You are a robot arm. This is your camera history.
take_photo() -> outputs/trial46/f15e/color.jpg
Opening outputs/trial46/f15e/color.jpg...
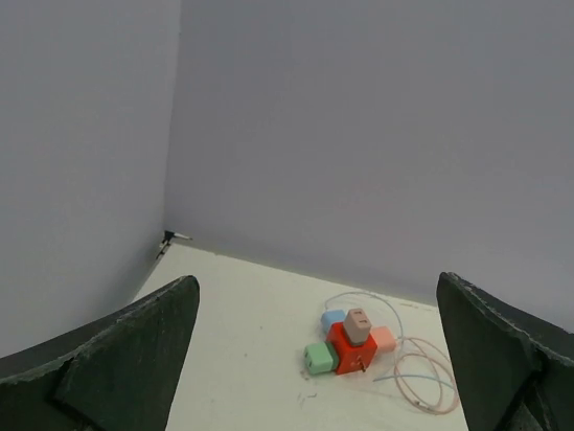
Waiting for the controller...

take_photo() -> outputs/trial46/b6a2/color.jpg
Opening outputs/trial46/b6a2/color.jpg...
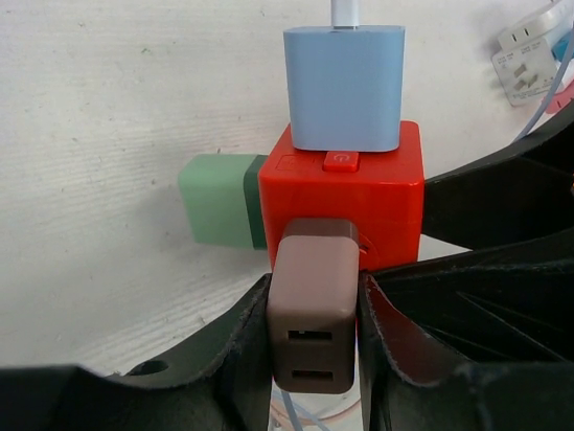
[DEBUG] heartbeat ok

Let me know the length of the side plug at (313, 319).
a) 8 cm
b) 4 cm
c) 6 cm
c

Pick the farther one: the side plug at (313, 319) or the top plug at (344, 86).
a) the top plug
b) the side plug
a

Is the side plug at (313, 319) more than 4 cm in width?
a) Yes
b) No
b

